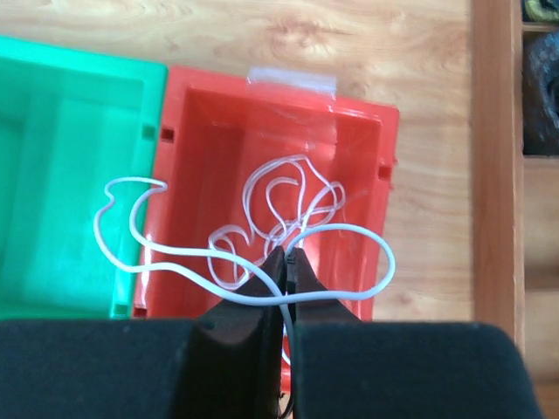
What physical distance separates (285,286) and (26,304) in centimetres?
23.7

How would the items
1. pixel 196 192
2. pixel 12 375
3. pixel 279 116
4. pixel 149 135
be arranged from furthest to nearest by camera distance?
pixel 196 192, pixel 279 116, pixel 149 135, pixel 12 375

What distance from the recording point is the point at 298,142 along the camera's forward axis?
0.26 meters

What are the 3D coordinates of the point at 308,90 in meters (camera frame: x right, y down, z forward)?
(0.015, -0.060, 0.189)

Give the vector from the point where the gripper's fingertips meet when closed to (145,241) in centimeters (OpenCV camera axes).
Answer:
(-6.7, -0.4, 3.1)

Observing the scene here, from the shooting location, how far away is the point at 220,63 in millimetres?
266

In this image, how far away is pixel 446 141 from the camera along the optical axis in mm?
271

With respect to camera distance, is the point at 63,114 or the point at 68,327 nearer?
the point at 68,327

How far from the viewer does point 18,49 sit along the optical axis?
18.7cm

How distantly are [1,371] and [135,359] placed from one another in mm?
11

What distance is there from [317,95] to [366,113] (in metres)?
0.03

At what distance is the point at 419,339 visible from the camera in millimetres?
33

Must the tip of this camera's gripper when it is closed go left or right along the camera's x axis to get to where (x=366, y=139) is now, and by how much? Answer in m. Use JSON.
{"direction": "right", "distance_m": 0.045}

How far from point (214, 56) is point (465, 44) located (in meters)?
0.18

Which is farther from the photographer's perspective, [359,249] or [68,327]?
[359,249]

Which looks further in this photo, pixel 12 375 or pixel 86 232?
pixel 86 232

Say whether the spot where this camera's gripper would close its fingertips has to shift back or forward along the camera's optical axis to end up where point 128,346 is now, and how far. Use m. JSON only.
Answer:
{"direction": "back", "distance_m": 0.115}

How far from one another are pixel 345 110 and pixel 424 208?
11.9cm

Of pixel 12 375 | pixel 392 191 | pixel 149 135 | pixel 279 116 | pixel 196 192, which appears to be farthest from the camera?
pixel 392 191

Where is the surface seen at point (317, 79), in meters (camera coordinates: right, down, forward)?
(0.020, -0.066, 0.190)

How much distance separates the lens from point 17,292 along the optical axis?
0.26 metres

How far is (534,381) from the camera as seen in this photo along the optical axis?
0.880 feet

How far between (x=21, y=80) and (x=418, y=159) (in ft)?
0.84

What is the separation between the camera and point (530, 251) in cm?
26.8

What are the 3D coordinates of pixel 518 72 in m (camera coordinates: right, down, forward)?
(0.149, -0.085, 0.221)

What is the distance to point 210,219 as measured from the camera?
0.27 m

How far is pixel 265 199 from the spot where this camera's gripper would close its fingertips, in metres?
0.12
